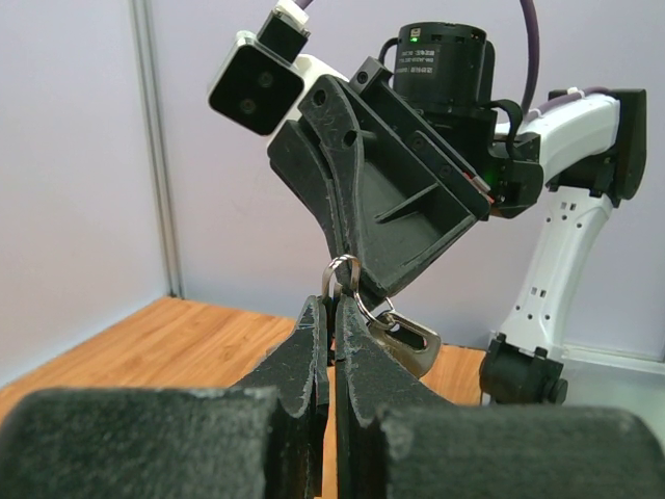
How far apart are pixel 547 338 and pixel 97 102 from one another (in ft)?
2.78

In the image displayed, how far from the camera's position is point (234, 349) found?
80.4cm

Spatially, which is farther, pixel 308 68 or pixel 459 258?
pixel 459 258

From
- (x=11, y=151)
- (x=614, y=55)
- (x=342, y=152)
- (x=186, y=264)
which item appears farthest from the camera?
(x=186, y=264)

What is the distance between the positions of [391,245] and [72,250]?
2.676 ft

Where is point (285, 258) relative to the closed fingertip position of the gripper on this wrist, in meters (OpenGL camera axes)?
(-0.100, 0.000, -0.808)

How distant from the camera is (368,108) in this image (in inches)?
8.50

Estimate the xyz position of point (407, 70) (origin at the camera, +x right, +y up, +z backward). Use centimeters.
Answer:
(4.7, 11.1, -27.9)

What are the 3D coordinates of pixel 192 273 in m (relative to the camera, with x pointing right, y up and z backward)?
(-0.330, -0.058, -1.063)

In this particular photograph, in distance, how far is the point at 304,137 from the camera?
21.9 cm

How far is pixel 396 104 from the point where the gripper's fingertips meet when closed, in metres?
0.12

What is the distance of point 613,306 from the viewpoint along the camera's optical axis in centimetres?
75.9

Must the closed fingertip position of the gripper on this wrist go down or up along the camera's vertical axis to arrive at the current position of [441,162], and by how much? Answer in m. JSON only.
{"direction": "up", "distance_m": 0.059}

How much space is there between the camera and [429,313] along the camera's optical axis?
2.862ft

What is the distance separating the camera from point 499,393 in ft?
1.67

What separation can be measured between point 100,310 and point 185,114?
43.4cm

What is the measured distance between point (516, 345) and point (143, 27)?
90.1 cm

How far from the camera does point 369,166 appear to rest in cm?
21.0

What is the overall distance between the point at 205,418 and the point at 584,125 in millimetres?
483

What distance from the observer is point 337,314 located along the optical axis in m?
0.12

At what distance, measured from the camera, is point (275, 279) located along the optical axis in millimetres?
982

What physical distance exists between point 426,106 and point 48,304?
0.78 metres

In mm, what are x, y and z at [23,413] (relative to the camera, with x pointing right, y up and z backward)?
(-23, -12, -33)

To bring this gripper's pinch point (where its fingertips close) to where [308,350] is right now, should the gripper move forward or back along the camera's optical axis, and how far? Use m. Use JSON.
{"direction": "back", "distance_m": 0.053}

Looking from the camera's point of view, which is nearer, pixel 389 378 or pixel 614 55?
pixel 389 378

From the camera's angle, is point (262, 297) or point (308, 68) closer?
point (308, 68)

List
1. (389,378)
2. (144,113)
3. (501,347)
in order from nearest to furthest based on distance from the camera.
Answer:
(389,378)
(501,347)
(144,113)
